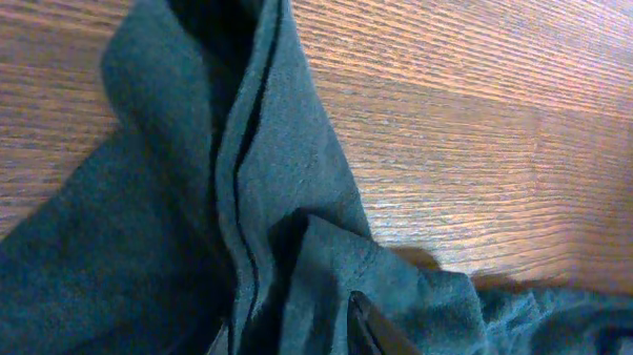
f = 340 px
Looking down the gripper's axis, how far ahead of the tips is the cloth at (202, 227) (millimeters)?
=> Roughly 11 mm
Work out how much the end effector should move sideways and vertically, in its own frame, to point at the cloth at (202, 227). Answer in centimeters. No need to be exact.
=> Left: 3 cm, up: 2 cm
